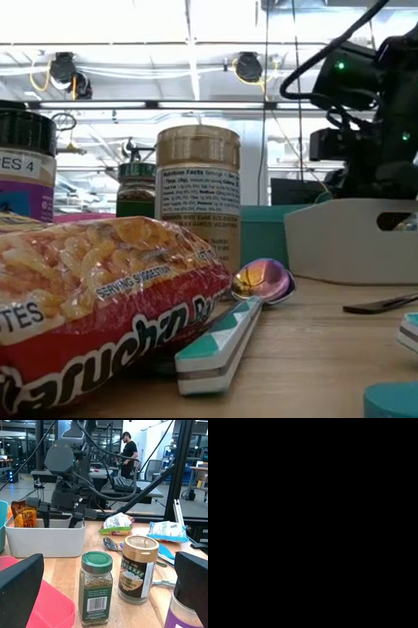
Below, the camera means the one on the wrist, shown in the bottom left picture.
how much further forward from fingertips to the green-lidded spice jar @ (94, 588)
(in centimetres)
11.5
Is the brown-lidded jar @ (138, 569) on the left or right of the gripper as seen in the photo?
right
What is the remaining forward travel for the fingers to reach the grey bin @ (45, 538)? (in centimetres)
30.4
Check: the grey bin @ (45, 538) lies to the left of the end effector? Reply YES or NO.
YES
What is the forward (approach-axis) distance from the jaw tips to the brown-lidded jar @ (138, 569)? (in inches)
6.5
